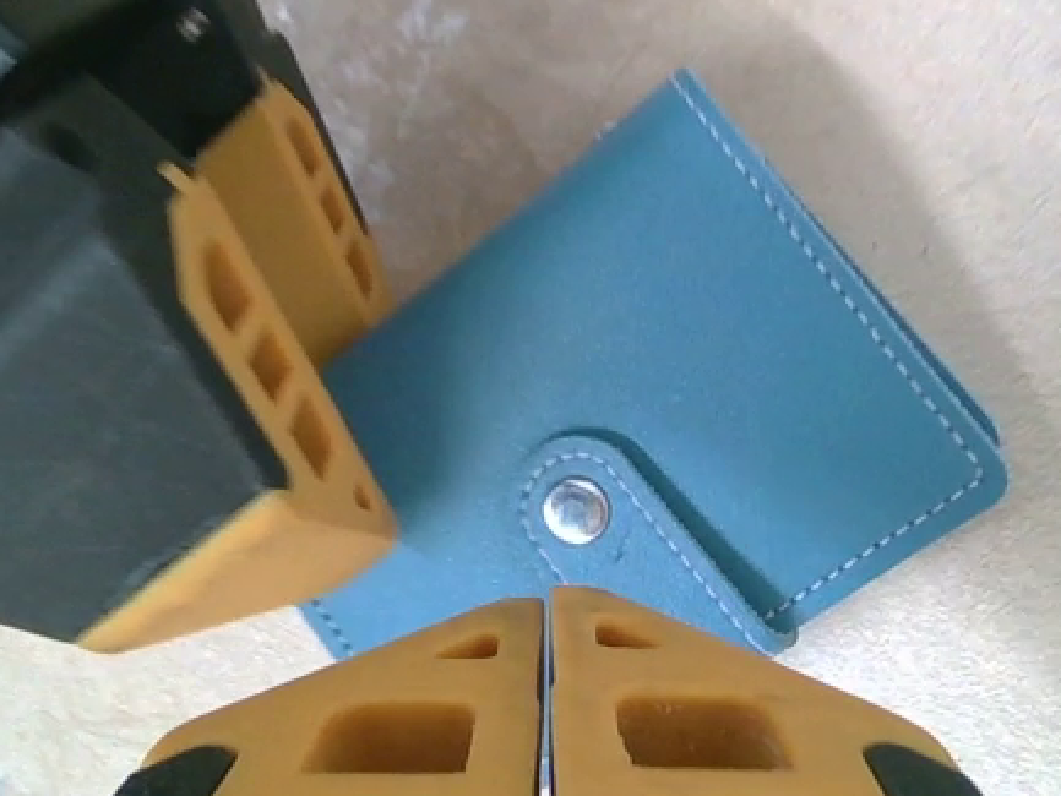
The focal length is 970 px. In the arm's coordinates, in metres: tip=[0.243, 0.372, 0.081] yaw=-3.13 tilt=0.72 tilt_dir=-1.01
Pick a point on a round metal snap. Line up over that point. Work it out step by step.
Round metal snap: at (579, 503)
Spot straight below the gripper: (697, 565)
Offset right in the picture ≈ -0.017 m
Offset up in the picture ≈ 0.008 m
Picture right, in the arm's axes = (cos(yaw), sin(yaw)) = (cos(-3.13), sin(-3.13)) = (-1.000, -0.012)
Picture up, in the arm's axes = (-sin(yaw), cos(yaw)) = (0.012, -1.000)
Move = offset right * picture right + offset up * picture up = -0.017 * (-1.000, -0.012) + 0.008 * (0.012, -1.000) = (0.017, -0.008) m
Target = tip + move = (0.243, 0.372) + (0.017, -0.008) = (0.260, 0.364) m
Distance to move = sqrt(0.017^2 + (-0.008)^2) = 0.019 m
Lined up before the move (within 0.02 m)? 0.019 < 0.02, so yes
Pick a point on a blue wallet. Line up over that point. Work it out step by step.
Blue wallet: at (655, 378)
Spot straight below the gripper: (697, 565)
Offset right in the picture ≈ -0.005 m
Offset up in the picture ≈ 0.026 m
Picture right, in the arm's axes = (cos(yaw), sin(yaw)) = (cos(-3.13), sin(-3.13)) = (-1.000, -0.012)
Picture up, in the arm's axes = (-sin(yaw), cos(yaw)) = (0.012, -1.000)
Move = offset right * picture right + offset up * picture up = -0.005 * (-1.000, -0.012) + 0.026 * (0.012, -1.000) = (0.005, -0.026) m
Target = tip + move = (0.243, 0.372) + (0.005, -0.026) = (0.248, 0.346) m
Distance to move = sqrt(0.005^2 + (-0.026)^2) = 0.026 m
Lined up before the move (within 0.02 m)? 0.026 >= 0.02, so no
